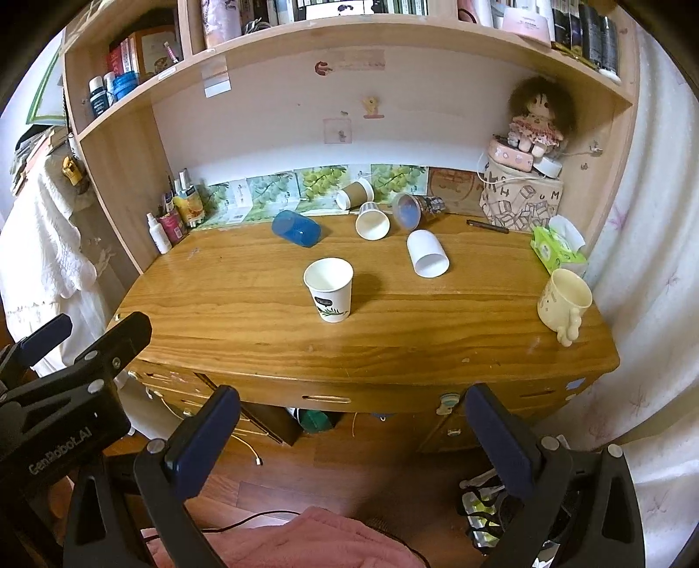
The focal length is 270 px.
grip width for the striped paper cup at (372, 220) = 7.3 cm
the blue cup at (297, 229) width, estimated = 6.6 cm
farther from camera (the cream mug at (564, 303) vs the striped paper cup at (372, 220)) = the striped paper cup
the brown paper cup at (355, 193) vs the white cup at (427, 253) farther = the brown paper cup
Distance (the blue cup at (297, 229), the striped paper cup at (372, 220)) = 16.3 cm
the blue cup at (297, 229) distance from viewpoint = 55.0 cm
